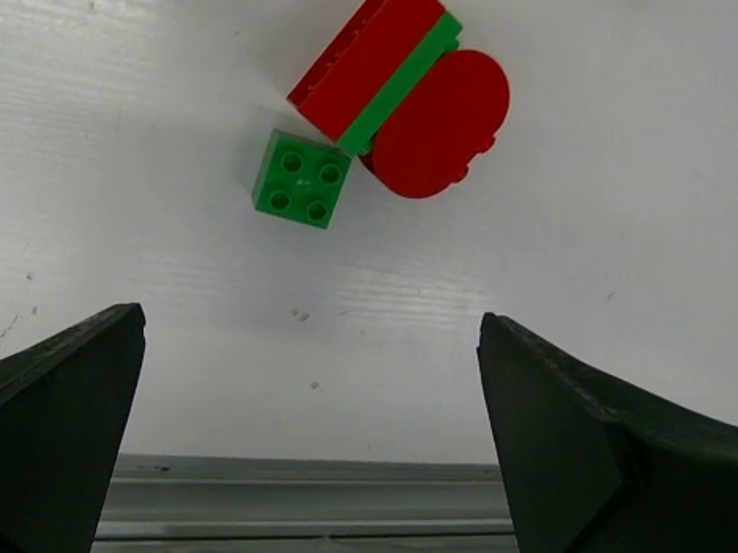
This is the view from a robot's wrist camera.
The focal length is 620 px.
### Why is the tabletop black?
The tabletop isn't black; it's a whitish, pale grey.

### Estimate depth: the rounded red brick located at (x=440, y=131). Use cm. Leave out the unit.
24.1

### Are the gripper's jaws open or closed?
Open

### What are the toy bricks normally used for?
Building things in play

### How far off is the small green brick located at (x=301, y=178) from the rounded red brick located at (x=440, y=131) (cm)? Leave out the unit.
5.7

